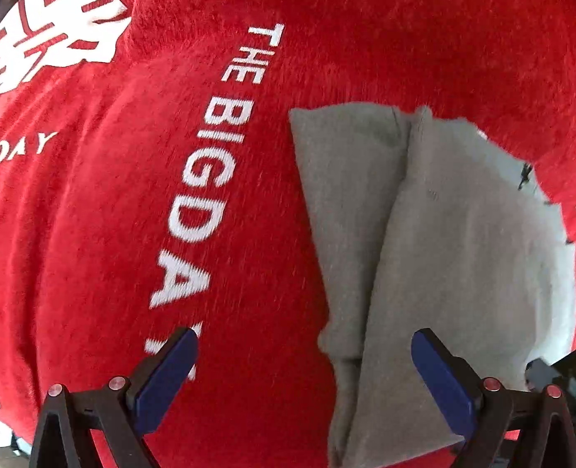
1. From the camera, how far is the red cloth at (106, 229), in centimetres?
14 centimetres
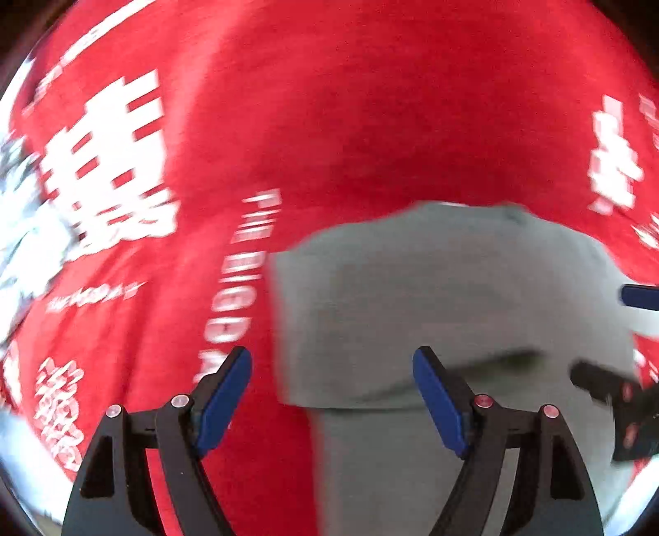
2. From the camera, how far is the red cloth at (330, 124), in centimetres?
23 centimetres
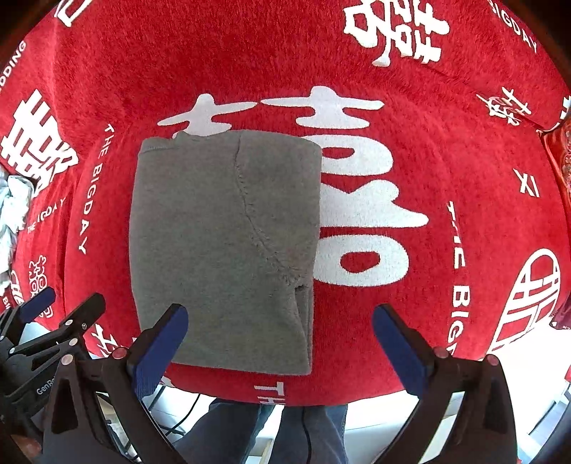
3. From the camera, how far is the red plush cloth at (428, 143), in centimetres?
26 centimetres
